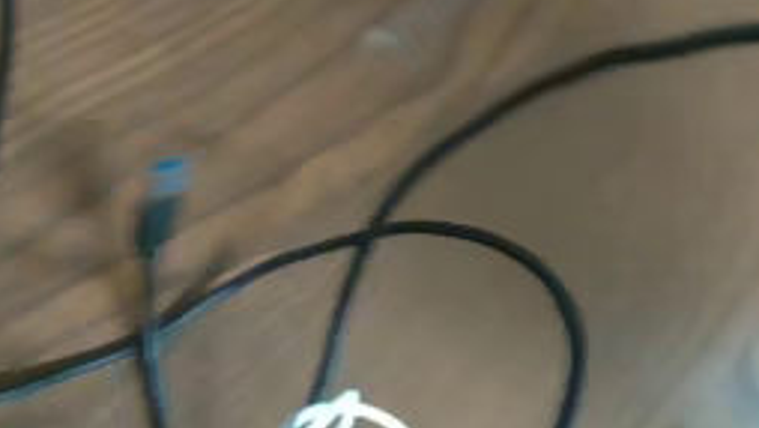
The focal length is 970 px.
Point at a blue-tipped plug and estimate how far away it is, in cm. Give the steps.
Position in the image: (168, 181)
Opposite edges: (151, 260), (172, 160)
Size in the image = √((172 − 151)² + (260 − 160)²) = 102 px
Real size ≈ 3.8 cm
Distance = focal length × real size / size in the image = 970 × 3.8 / 102 = 36.1 cm
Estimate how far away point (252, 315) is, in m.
0.350
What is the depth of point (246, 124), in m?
0.371
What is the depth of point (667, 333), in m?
0.464
